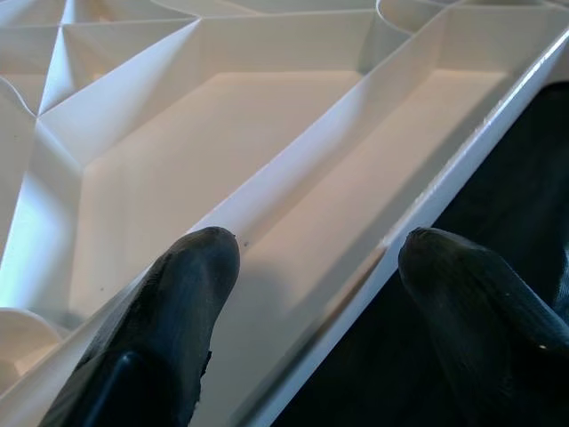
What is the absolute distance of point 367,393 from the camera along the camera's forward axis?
0.121 metres

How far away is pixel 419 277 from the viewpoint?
3.64 inches

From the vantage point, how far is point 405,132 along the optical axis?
0.177 meters

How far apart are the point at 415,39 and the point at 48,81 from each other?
214mm

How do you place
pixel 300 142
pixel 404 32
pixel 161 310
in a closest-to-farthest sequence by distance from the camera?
pixel 161 310 < pixel 300 142 < pixel 404 32

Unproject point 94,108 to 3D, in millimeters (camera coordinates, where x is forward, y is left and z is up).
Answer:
(198, 104, 56)

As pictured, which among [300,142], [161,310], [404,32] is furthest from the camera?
[404,32]

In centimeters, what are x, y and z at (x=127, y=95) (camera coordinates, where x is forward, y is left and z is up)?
(20.6, 8.9, 6.6)

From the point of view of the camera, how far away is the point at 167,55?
0.700ft

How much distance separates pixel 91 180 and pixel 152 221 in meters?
0.054

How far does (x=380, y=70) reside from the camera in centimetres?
17.0

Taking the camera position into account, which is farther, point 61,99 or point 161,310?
point 61,99

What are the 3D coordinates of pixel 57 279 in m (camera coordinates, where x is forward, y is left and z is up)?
(0.149, 0.093, -0.028)

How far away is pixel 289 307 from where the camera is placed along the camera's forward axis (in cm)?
12.7

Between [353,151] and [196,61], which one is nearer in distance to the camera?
[353,151]

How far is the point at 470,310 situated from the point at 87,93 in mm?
206

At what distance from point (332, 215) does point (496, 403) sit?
95 millimetres

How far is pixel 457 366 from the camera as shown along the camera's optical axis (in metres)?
0.074

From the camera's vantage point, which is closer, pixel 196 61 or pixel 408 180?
pixel 408 180

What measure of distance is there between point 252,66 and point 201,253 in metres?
0.177

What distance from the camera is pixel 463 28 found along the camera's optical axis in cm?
19.4

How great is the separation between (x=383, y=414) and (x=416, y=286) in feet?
0.171

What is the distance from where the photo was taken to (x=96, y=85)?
196mm
